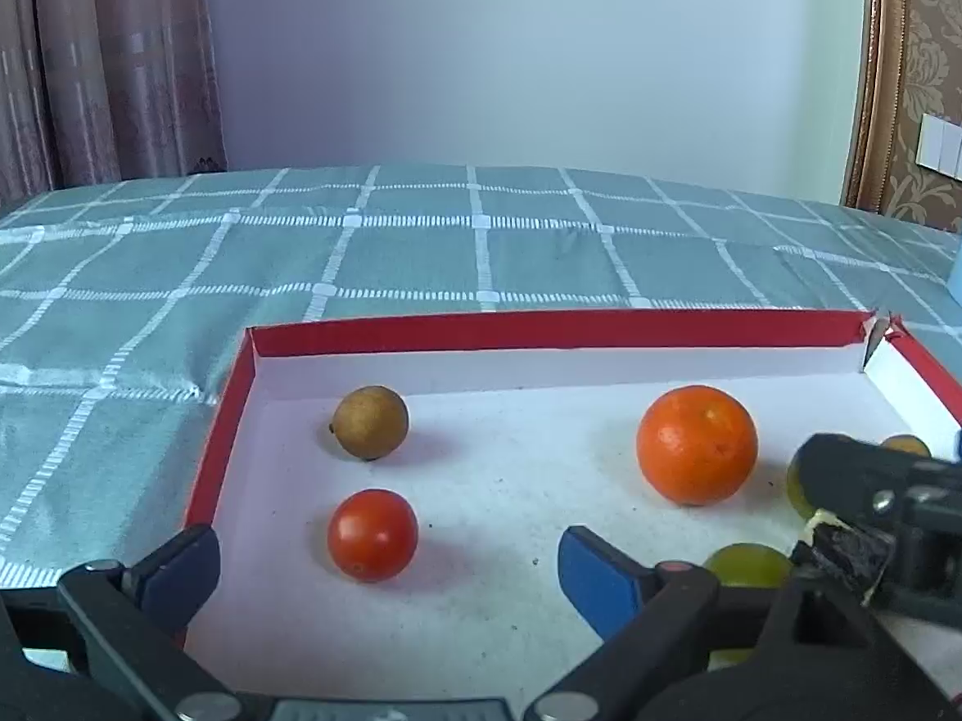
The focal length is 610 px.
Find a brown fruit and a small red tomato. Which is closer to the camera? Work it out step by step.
Brown fruit: at (372, 419), depth: about 20.7 cm
Small red tomato: at (372, 526), depth: about 16.8 cm
Comparison: 16.8 < 20.7
Closer to the camera: small red tomato
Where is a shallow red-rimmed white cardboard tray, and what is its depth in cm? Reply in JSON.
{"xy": [526, 404], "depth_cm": 24.3}
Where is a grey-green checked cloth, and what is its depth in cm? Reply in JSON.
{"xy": [12, 412], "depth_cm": 24.8}
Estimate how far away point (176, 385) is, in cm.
26.4
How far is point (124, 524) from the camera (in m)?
0.195
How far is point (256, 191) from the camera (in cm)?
50.9
